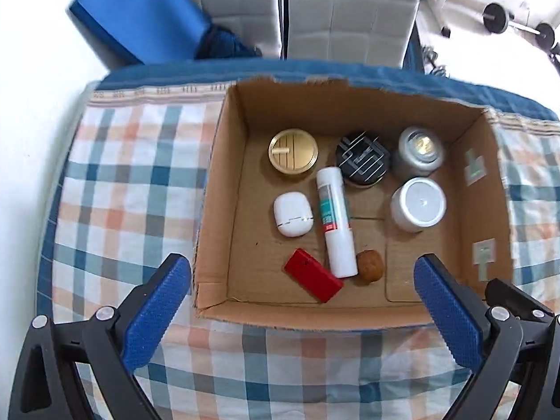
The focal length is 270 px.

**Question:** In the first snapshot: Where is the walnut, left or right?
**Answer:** right

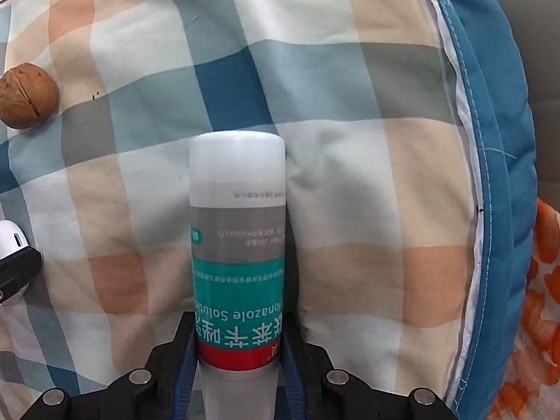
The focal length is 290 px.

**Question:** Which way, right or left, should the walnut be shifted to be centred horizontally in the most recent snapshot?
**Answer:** right

